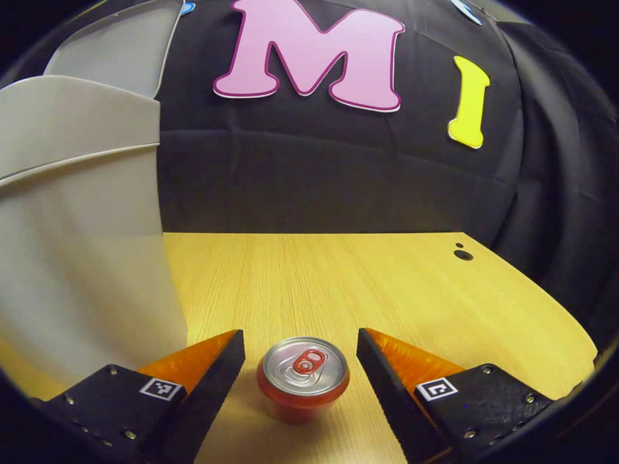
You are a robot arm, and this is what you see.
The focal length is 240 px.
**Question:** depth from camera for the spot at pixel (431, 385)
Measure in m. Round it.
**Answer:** Approx. 0.06 metres

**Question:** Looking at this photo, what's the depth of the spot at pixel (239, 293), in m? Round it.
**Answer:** Approx. 0.33 metres

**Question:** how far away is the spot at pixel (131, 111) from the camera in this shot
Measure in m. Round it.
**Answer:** Approx. 0.10 metres

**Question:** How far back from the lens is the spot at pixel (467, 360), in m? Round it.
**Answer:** Approx. 0.22 metres

